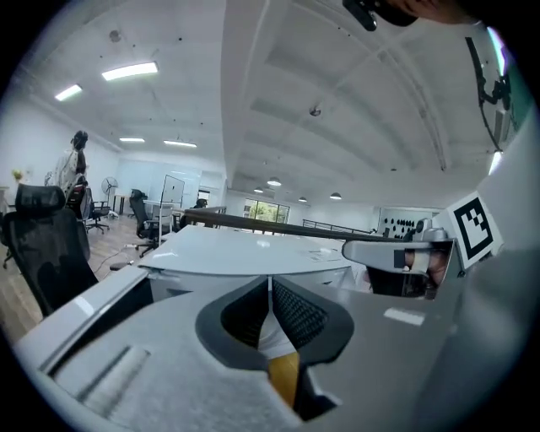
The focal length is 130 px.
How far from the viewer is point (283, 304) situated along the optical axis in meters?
0.086

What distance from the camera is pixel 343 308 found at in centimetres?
5.2

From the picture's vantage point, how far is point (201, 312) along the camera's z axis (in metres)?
0.052

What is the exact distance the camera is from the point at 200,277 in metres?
0.134

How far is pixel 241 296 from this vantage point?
2.81 inches

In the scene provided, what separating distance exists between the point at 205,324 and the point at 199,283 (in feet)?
0.364

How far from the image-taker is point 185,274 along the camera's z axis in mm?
127

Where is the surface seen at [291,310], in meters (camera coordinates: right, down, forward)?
(0.015, 0.070, 0.077)

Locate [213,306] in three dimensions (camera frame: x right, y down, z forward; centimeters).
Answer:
(-3.2, 5.3, 5.8)

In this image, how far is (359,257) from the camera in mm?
140

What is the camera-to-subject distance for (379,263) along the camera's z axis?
119 mm

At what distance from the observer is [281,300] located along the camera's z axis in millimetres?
89

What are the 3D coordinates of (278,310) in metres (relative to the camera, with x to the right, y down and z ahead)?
(0.006, 0.082, 0.092)
